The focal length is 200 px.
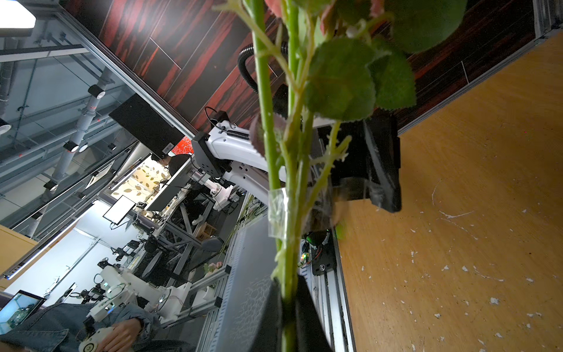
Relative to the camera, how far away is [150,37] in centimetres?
62.3

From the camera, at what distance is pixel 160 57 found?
2.143ft

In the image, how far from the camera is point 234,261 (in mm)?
874

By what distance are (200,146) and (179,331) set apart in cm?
84.5

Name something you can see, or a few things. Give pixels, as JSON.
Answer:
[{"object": "clear tape band", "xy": [277, 210]}]

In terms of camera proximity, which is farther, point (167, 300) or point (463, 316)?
point (167, 300)

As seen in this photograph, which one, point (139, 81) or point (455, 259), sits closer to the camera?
point (455, 259)

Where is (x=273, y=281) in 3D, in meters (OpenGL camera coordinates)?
(-0.005, -0.045, -0.089)

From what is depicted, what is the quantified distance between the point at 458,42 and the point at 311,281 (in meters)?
0.77

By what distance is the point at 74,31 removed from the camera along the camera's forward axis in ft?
2.05

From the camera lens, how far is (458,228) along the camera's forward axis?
1.221 feet

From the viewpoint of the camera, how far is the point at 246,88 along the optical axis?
0.68 metres

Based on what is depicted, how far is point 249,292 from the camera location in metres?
0.67

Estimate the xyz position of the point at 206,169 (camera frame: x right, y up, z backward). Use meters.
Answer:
(-0.171, 0.012, -0.434)

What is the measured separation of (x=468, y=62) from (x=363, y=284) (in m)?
0.69

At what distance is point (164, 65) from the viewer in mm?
666

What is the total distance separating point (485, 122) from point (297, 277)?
2.070 ft
